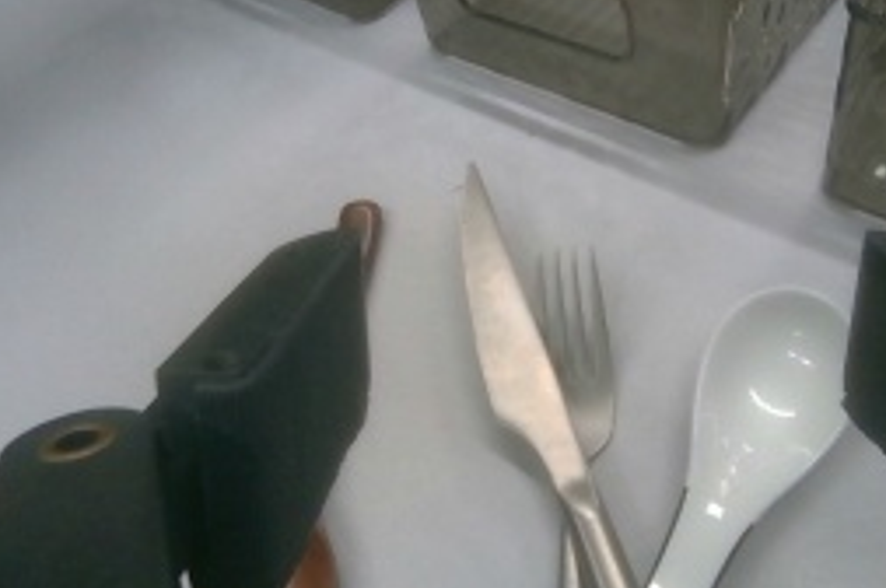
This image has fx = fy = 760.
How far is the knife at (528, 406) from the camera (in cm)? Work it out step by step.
Physical span ≈ 1.9 cm
Opposite edges: (499, 417), (561, 394)
Apparent span = sqrt((561 - 499)^2 + (417 - 394)^2) = 66 px
Depth = focal length * physical span / apparent span = 760 * 1.9 / 66 = 21.9 cm
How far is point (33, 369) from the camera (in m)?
0.27
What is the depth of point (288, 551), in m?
0.07
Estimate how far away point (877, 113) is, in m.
0.23
